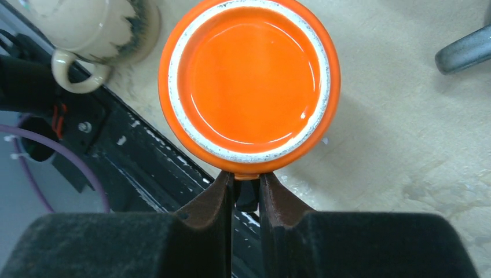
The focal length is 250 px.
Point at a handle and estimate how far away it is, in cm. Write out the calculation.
Pixel: (468, 52)
Edge pixels: (460, 39), (473, 64)
Size in pixels = sqrt((473 - 460)^2 + (64 - 39)^2) = 28 px
Physical size: about 1.7 cm
Depth = focal length * physical size / size in pixels = 250 * 1.7 / 28 = 15.2 cm
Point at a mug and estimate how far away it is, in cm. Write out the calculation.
Pixel: (249, 75)
Edge pixels: (158, 90), (339, 90)
Size in pixels = 339 - 158 = 181 px
Physical size: about 7.8 cm
Depth = focal length * physical size / size in pixels = 250 * 7.8 / 181 = 10.8 cm
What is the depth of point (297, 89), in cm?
11.0
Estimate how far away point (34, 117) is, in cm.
33.7
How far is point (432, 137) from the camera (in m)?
0.195
